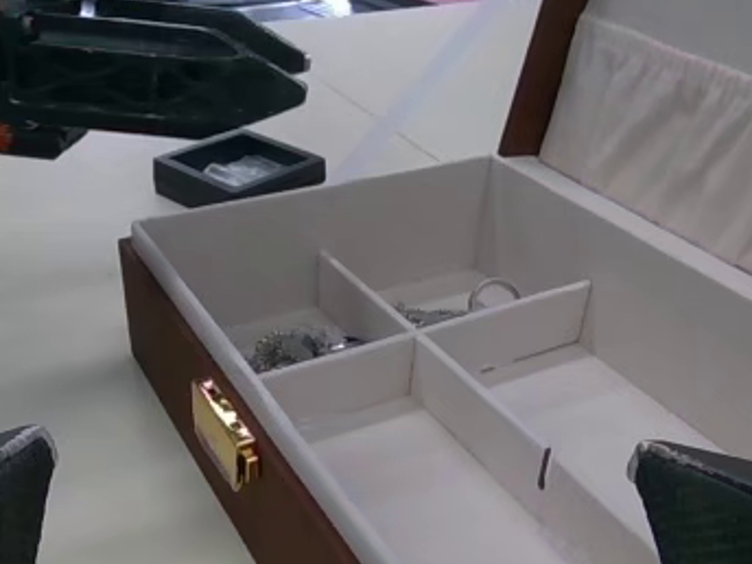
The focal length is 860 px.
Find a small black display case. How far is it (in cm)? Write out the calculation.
Location: (182, 178)
Edge pixels: (153, 181), (306, 152)
Span in pixels = √((306 - 153)² + (181 - 152)²) = 156 px
Real span ≈ 8.6 cm
Distance = focal length · real span / span in pixels = 860 · 8.6 / 156 = 47.4 cm
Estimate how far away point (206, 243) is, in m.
0.32
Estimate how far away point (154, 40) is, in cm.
23.9
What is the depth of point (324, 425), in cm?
29.8
